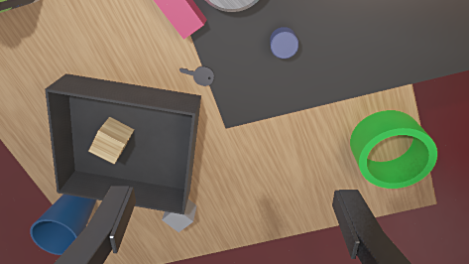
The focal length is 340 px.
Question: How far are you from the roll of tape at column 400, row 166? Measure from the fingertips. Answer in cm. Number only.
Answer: 40.2

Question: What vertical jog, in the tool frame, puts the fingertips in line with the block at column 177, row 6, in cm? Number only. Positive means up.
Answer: 3.6

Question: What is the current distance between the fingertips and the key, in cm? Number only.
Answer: 30.9

